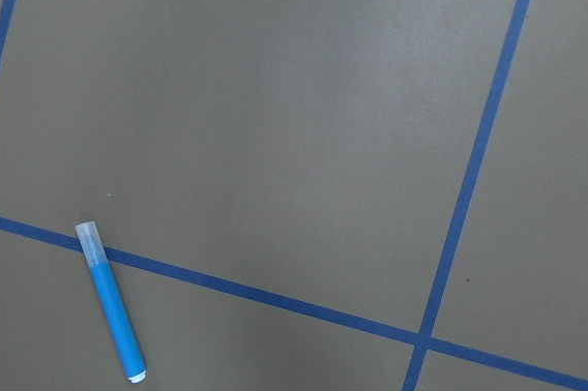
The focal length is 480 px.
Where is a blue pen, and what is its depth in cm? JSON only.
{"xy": [133, 363], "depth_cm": 37.8}
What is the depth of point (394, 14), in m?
0.383
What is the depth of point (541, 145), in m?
0.381
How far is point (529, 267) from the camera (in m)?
0.383
